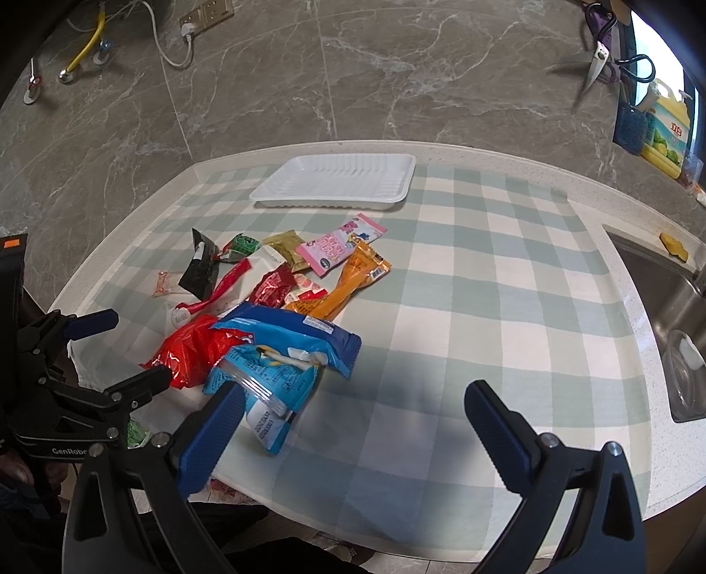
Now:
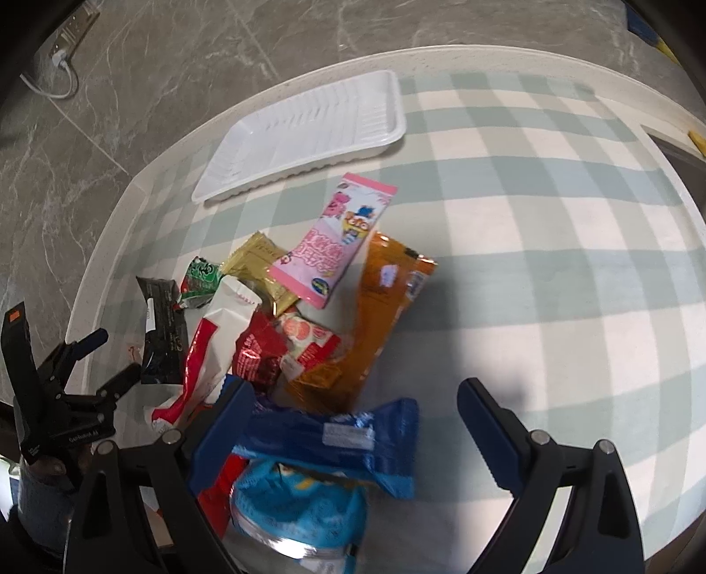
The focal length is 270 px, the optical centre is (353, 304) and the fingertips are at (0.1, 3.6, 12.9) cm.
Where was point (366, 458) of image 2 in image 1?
[325, 337]
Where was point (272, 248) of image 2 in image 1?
[300, 239]
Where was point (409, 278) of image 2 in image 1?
[373, 269]
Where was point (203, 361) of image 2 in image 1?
[232, 284]
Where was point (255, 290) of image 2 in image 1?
[283, 256]
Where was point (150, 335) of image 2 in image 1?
[195, 261]
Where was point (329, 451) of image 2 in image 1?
[305, 328]
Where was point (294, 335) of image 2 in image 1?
[300, 284]
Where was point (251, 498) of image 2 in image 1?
[239, 353]
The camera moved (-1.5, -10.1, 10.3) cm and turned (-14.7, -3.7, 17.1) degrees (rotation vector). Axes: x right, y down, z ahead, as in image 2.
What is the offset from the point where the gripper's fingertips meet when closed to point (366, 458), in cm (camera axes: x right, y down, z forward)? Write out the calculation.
In image 1: (325, 337)
Lens distortion: too large to triangulate
Estimated depth ≈ 11.6 cm
Right of the camera ≈ 0.6 cm
Down from the camera ≈ 7.5 cm
From the fingertips = (right, down, depth) - fingertips = (0.6, 7.5, 11.6) - (0.1, 3.6, 12.9) = (0.5, 3.9, -1.3) cm
If I closed now, would that point be between the fingertips? no
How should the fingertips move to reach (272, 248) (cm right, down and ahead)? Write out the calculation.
In image 1: (300, 239)
Lens distortion: small
Corrected for the turn = (300, 239) rotated by (14.7, 3.7, -17.1) degrees = (285, 180)
Parallax in y = 180 - 248 = -68 px
Pixels from centre = 180 - 304 = -124 px
Depth = (focal length × move down - pixels from centre × move ahead) / parallax = (270 × (-10.1) - (-124) × 10.3) / (-68) = (-2727 - (-1277.2)) / (-68) = -1449.8 / (-68) = 21.3 cm
Right of the camera ≈ -6.8 cm
Down from the camera ≈ -4.6 cm
From the fingertips = (right, down, depth) - fingertips = (-6.8, -4.6, 21.3) - (0.1, 3.6, 12.9) = (-6.9, -8.2, 8.4) cm
If I closed now, would that point be between the fingertips? no
